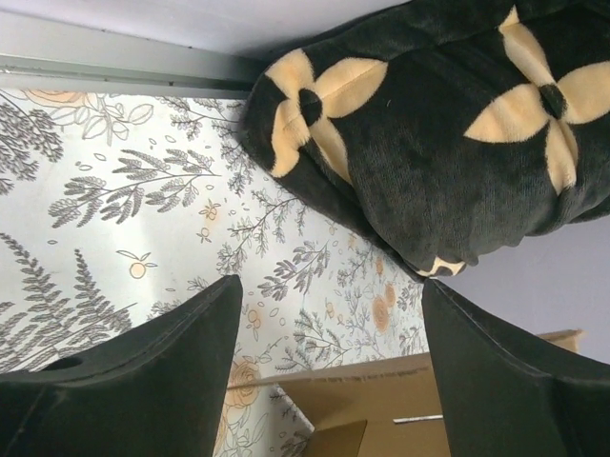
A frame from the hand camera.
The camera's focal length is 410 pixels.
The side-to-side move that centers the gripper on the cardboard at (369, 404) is 0.02 m right.
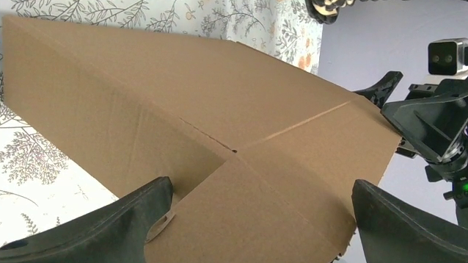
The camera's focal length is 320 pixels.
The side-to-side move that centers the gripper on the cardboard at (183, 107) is 0.04 m left.
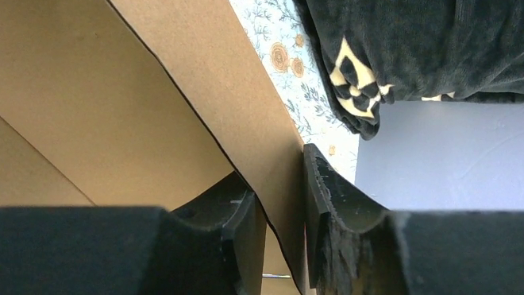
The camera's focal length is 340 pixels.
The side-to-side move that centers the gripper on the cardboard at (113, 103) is 0.09 m left.
